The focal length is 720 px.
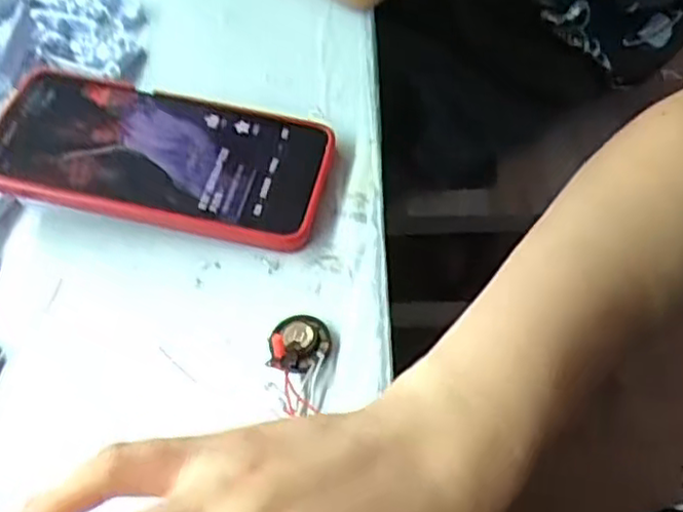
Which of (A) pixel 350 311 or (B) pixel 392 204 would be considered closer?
(A) pixel 350 311

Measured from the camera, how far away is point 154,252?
1.133 ft

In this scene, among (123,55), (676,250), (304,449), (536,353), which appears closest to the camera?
(304,449)

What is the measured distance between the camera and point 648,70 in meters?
0.702

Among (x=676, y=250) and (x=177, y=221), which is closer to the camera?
(x=676, y=250)

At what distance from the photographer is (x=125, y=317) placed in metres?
0.330

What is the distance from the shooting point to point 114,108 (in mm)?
370

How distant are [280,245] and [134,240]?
0.074m

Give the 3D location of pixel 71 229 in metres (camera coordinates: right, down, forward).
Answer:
(-0.133, -0.013, 0.360)

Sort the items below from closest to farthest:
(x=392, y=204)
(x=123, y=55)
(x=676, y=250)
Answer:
(x=676, y=250), (x=123, y=55), (x=392, y=204)

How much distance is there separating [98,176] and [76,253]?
3.9 centimetres

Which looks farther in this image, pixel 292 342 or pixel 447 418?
pixel 292 342

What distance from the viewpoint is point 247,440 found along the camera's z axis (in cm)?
21.8

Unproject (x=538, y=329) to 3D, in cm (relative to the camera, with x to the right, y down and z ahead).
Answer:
(7.2, 2.7, 26.2)

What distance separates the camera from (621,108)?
72.6 centimetres

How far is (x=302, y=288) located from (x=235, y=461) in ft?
0.413

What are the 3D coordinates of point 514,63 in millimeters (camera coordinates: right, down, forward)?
(163, -183, 676)

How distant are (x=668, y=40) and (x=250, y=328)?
22.73 inches

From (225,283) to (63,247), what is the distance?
0.085 meters

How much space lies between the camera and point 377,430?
0.739 ft

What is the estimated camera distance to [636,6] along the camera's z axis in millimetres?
635

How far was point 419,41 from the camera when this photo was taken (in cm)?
69.2

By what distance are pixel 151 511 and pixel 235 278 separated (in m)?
0.152
